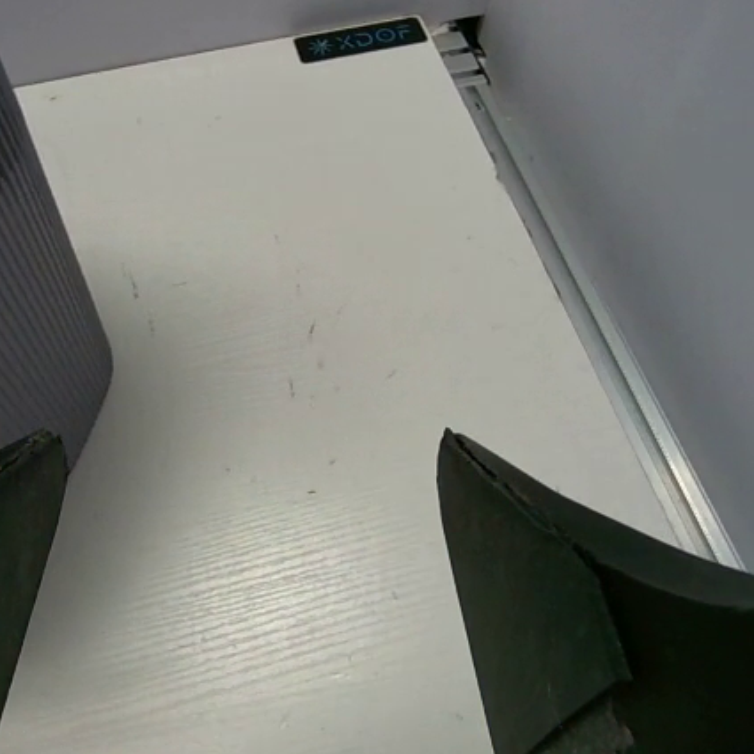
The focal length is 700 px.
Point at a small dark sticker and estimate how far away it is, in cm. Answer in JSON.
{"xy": [359, 41], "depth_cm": 58.8}
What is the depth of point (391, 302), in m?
0.47
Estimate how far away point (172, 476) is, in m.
0.42
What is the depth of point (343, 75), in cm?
56.9
